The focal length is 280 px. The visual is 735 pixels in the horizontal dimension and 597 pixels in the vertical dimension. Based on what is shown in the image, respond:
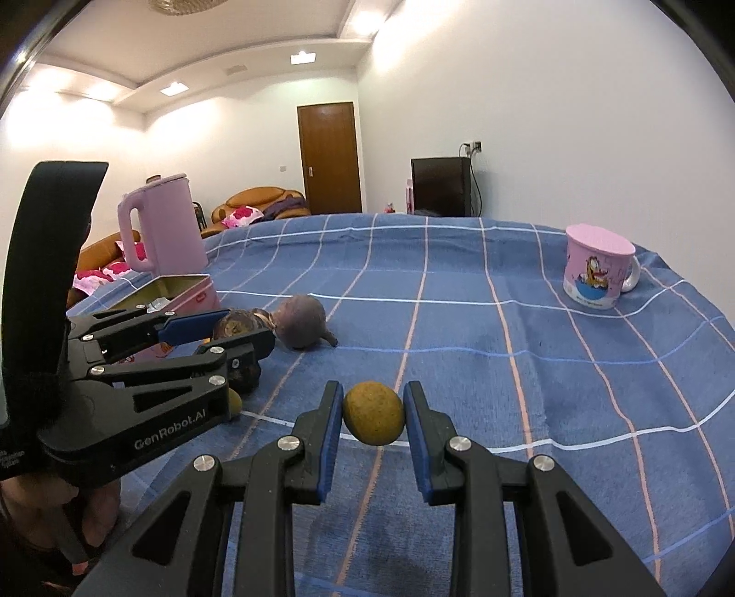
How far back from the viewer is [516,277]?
354 mm

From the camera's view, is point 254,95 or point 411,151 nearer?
point 411,151

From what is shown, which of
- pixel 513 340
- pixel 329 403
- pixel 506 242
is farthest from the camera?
pixel 506 242

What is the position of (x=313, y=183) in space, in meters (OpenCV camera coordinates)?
(-0.898, -2.078, 4.022)

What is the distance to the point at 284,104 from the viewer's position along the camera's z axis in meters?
3.280

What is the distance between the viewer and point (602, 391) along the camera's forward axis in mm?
160

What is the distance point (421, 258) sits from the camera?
0.410 m

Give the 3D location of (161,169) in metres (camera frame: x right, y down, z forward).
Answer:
(-3.339, -2.329, 3.101)

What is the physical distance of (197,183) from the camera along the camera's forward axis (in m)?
3.426

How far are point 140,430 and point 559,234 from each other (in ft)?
1.642

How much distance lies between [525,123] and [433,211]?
98.3 cm

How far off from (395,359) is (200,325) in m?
0.150

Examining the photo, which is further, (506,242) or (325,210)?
(325,210)

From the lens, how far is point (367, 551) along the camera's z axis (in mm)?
98

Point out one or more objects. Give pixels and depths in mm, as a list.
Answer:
- small yellow-brown fruit [373,413]: 107 mm

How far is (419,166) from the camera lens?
1887 millimetres

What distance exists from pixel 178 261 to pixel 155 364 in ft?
1.626

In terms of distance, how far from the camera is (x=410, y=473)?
136 mm
